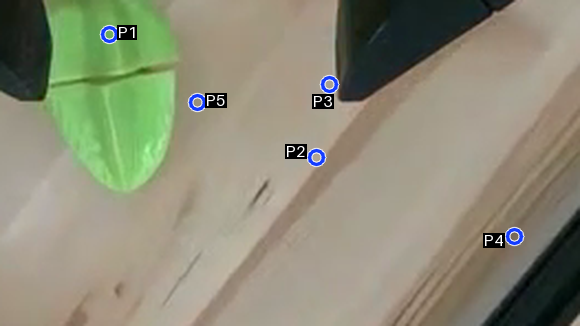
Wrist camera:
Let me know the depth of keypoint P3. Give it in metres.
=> 0.292m
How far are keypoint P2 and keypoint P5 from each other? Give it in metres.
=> 0.054m
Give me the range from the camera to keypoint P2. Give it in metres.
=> 0.294m
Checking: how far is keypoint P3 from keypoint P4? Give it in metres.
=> 0.097m
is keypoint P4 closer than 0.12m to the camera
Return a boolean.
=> false
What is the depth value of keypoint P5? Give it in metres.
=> 0.292m
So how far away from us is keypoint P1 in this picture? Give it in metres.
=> 0.255m
